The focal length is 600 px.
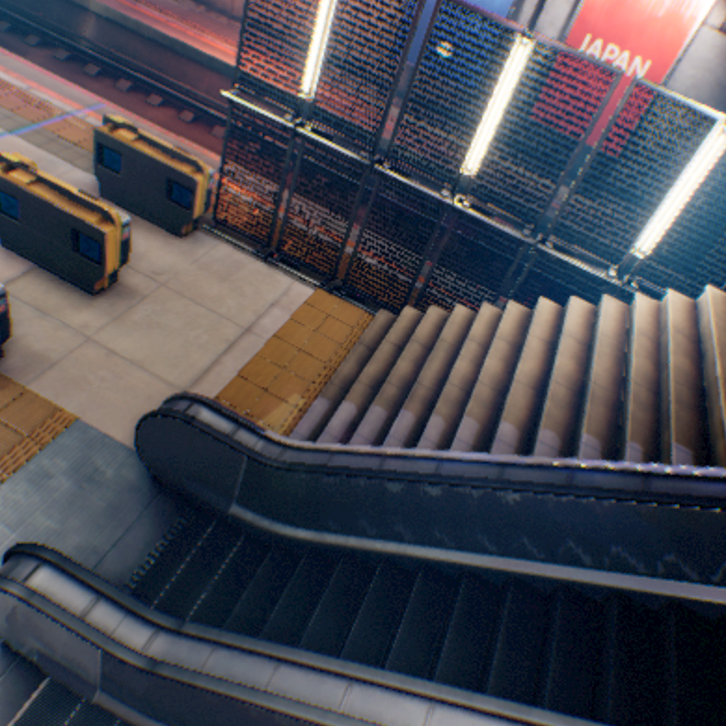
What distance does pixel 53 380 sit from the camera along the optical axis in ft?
24.5

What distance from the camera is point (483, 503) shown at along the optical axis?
506 centimetres

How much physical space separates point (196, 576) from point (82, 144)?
8.70m

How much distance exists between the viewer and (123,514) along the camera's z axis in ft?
21.6

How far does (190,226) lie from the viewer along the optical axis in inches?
396

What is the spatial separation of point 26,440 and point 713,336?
7810 millimetres

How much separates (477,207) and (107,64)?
1293 centimetres

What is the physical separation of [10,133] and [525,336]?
9.85 meters

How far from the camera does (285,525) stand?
6.43 m

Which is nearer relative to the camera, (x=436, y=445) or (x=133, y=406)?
(x=436, y=445)

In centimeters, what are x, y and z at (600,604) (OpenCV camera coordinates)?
(202, 201, 519)

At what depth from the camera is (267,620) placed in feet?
19.5

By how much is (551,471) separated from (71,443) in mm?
5254

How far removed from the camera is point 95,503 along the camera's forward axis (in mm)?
6587

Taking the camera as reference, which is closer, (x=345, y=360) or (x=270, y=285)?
(x=345, y=360)

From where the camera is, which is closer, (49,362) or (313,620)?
(313,620)

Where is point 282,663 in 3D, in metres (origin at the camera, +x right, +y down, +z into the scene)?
(-0.54, 2.02, 4.29)

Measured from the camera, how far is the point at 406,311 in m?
9.48

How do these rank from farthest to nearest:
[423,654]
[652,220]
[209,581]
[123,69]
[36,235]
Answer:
[123,69], [36,235], [652,220], [209,581], [423,654]

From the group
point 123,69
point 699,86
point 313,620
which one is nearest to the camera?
point 313,620

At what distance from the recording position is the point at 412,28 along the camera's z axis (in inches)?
287

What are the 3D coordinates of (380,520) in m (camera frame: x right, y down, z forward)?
(0.18, 1.44, 5.75)

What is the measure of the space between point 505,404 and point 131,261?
6.14m
